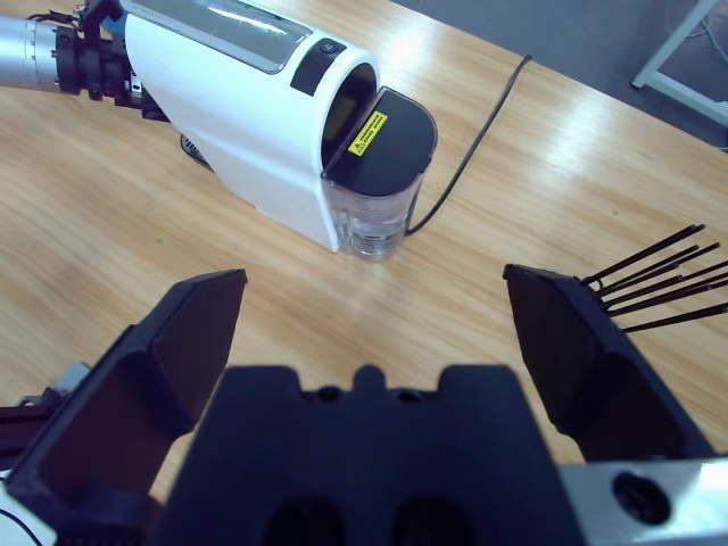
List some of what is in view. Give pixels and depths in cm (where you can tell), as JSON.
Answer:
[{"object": "dark water tank", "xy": [374, 181]}, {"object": "yellow sticker", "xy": [367, 133], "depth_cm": 28.2}]

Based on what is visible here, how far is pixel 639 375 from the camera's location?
0.212ft

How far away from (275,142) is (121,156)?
1.157ft

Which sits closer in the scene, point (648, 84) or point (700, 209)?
point (700, 209)

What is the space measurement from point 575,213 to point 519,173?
9.0 cm

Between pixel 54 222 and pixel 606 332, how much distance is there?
61.5 centimetres

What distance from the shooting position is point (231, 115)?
26.8 centimetres

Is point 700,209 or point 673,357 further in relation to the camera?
point 700,209

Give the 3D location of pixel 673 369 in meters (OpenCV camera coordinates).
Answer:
(0.357, 0.096, 0.394)

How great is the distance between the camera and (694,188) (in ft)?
1.50

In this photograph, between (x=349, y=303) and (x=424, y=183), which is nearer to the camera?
(x=349, y=303)

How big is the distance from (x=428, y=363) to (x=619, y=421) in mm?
333

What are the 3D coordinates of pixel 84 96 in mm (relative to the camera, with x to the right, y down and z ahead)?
(-438, -293, 500)

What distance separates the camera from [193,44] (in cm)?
24.8

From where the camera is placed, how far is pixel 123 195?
1.494ft

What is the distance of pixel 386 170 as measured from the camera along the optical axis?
0.27 metres

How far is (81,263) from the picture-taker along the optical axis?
1.409 feet

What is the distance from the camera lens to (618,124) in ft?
1.59
